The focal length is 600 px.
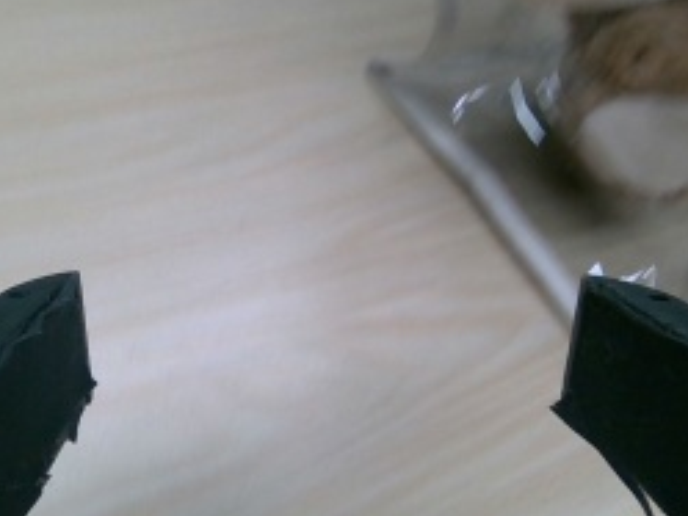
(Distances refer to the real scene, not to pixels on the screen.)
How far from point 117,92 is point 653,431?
0.286m

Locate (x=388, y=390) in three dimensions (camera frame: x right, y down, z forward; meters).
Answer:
(0.015, 0.048, 0.221)

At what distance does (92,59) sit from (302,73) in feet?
0.373

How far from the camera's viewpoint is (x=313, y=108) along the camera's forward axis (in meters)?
0.317

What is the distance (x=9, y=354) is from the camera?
0.069 metres

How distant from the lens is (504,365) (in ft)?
0.781

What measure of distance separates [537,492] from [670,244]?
154 millimetres

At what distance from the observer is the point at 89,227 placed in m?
0.240

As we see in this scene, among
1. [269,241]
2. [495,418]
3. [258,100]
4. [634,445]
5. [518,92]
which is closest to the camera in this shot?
[634,445]

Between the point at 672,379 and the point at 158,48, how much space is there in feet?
1.036

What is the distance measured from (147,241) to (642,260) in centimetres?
22.1

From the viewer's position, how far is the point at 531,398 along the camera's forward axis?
0.758ft

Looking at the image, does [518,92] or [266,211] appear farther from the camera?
[518,92]

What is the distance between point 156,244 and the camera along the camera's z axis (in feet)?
0.792

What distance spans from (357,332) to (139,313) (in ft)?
0.275

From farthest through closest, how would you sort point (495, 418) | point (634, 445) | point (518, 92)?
1. point (518, 92)
2. point (495, 418)
3. point (634, 445)

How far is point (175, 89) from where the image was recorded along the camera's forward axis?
30.7cm

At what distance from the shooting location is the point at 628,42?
24.9 centimetres

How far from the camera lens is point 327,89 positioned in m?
0.331

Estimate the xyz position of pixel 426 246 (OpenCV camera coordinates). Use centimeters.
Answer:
(3.5, -0.5, 27.0)

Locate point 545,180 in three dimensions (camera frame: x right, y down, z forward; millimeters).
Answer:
(99, -38, 313)

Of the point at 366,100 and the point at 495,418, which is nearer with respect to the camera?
the point at 495,418

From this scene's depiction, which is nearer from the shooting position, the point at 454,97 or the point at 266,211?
the point at 266,211
